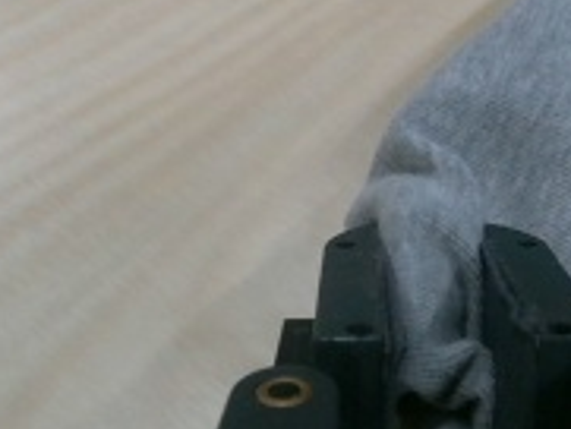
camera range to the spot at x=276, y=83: 15.2 cm.
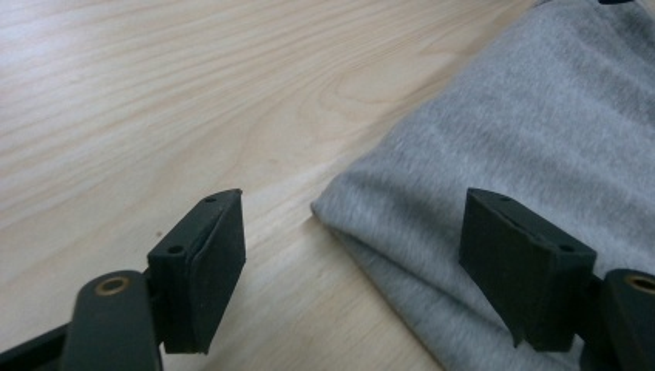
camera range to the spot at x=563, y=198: 13.0 cm.
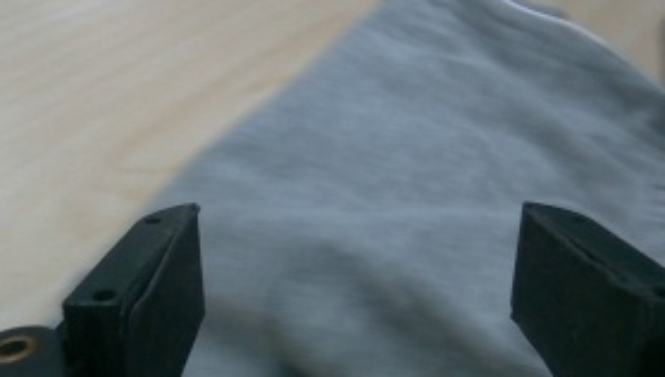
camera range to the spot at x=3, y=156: 20.2 cm.
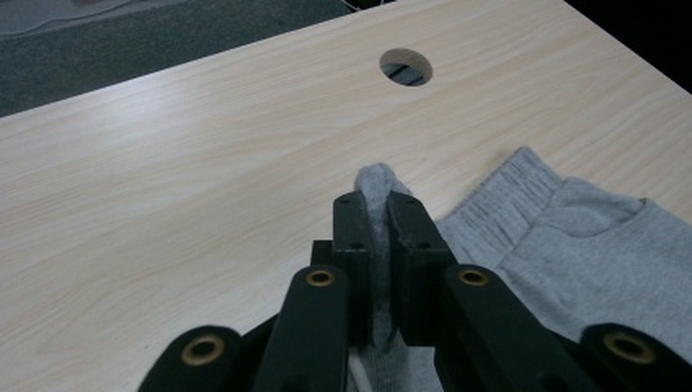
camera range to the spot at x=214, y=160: 24.9 cm.
